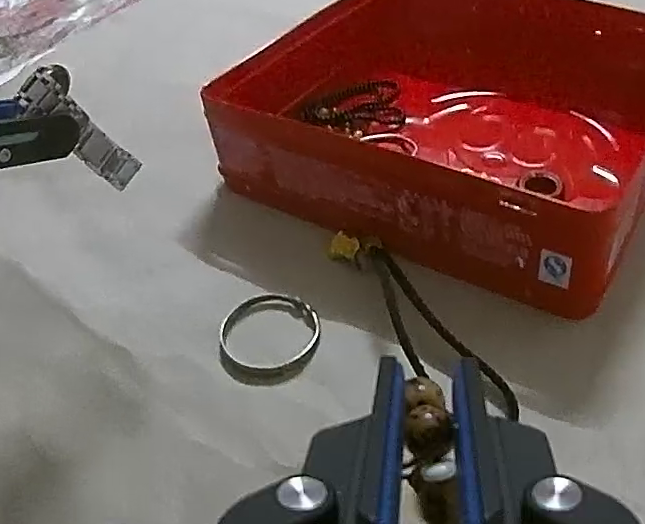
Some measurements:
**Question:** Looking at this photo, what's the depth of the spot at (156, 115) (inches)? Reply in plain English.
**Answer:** The depth of the spot at (156, 115) is 18.7 in.

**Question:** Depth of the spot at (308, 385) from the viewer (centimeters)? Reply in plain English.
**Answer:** The spot at (308, 385) appears at a camera distance of 27.3 cm.

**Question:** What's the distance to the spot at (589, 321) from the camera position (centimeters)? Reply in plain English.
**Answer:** The spot at (589, 321) has a depth from the camera of 27.1 cm.

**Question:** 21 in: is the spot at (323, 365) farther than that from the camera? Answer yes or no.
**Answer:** No.

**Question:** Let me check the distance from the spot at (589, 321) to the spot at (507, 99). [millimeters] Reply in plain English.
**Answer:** Straight-line distance, the spot at (589, 321) to the spot at (507, 99): 207 mm.

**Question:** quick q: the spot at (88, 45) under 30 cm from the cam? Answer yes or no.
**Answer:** No.

